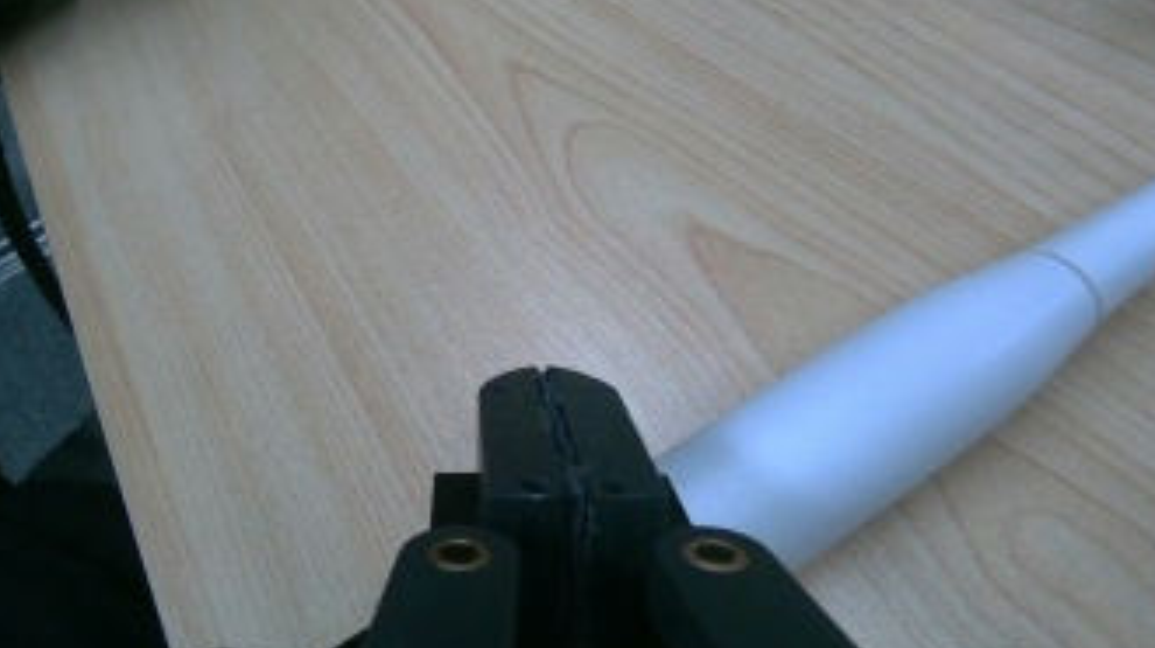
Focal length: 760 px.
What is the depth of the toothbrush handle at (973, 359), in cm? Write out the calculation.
Physical size: about 2.3 cm
Endpoints: (930, 291), (1009, 415)
Size in the image = sqrt((1009 - 930)^2 + (415 - 291)^2) = 147 px
Distance from the camera = focal length * physical size / size in the image = 760 * 2.3 / 147 = 11.9 cm
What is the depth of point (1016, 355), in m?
0.115
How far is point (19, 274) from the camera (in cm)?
112.4
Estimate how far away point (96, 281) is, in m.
0.191
